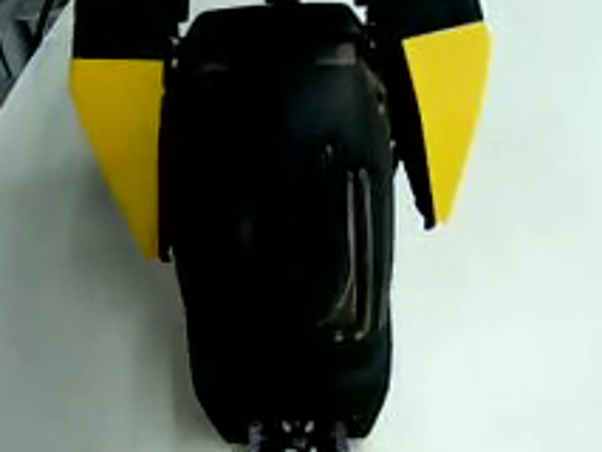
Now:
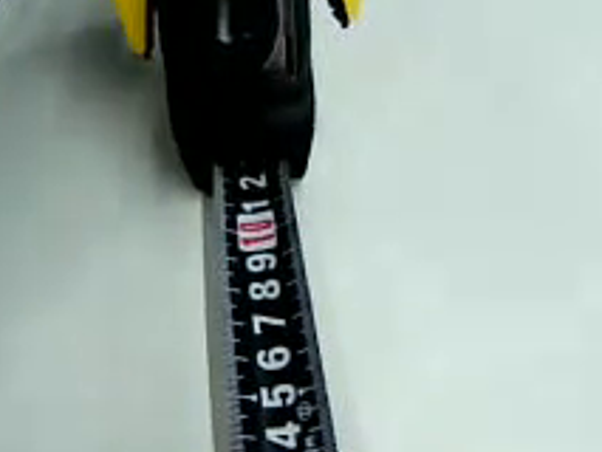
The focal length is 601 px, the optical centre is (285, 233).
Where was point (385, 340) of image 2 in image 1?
out of view
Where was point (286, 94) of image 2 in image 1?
[353, 354]
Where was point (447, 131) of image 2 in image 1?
[548, 347]
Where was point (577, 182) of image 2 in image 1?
out of view
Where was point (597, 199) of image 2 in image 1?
out of view
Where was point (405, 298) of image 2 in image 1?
out of view
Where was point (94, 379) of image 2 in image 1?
out of view
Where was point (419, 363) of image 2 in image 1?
out of view
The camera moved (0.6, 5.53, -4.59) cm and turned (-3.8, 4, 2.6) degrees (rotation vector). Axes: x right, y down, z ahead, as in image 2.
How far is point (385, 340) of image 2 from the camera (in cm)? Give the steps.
In image 1: out of view, so can't triangulate
Depth: about 15.6 cm
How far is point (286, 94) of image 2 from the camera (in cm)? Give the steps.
In image 1: (353, 354)
Lens distortion: small
With the camera's turn undone = (353, 354) rotated by (3.8, -4, -2.6) degrees = (315, 310)
Parallax in y = 310 - 94 = 216 px
Pixels from centre = 310 - 233 = 77 px
Depth = (focal length * move down - pixels from centre * move ahead) / parallax = (601 * 5.53 - 77 * (-4.59)) / 216 = (3323.53 - (-353.43)) / 216 = 3676.96 / 216 = 17.0 cm
